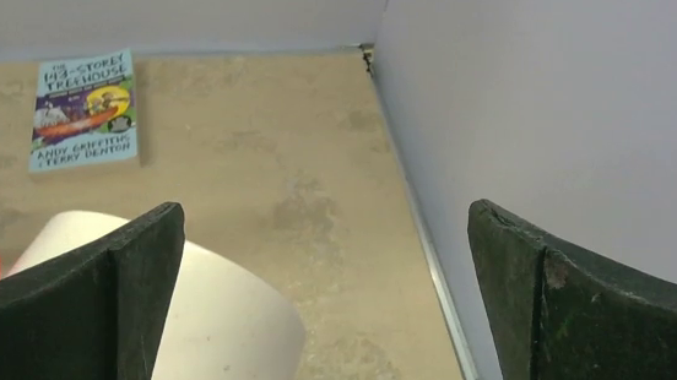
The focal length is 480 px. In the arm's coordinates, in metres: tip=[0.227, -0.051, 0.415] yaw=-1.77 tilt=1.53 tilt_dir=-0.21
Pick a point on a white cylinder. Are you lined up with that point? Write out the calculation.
White cylinder: pixel (232, 345)
Going straight down, the gripper lands at: (286, 374)
Offset right in the image: about -0.036 m
Offset up in the image: about 0.006 m
Image right, in the arm's axes = (cos(yaw), sin(yaw)) = (cos(-1.77), sin(-1.77)) = (-0.198, -0.980)
Image up, in the arm's axes = (-sin(yaw), cos(yaw)) = (0.980, -0.198)
Move = offset right * image right + offset up * image up = -0.036 * (-0.198, -0.980) + 0.006 * (0.980, -0.198) = (0.013, 0.034) m
New position = tip + move = (0.227, -0.051) + (0.013, 0.034) = (0.240, -0.017) m
Distance to move = sqrt(0.013^2 + 0.034^2) = 0.036 m
Lined up (within 0.02 m)? 0.036 >= 0.02, so no
